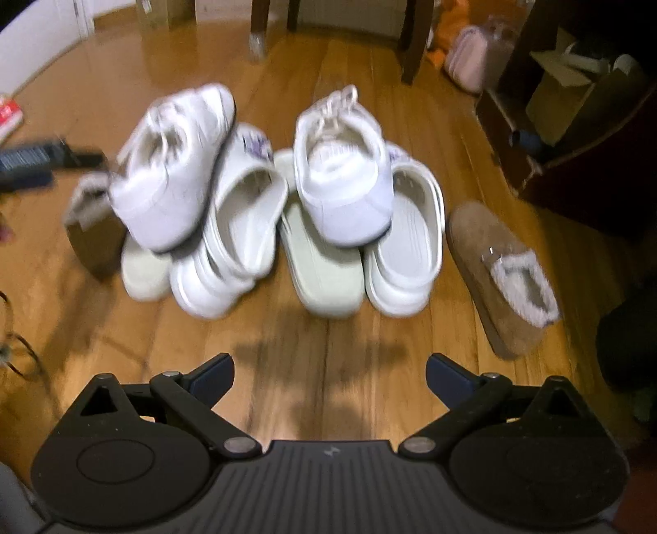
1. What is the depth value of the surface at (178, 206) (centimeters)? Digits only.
25.3
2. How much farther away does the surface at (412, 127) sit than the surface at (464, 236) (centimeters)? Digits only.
17.7
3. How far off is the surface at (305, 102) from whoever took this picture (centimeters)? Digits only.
61.6
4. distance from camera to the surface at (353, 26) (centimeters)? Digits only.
83.1
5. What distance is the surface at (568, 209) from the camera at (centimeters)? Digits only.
52.0
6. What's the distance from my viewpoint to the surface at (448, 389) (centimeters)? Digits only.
10.6
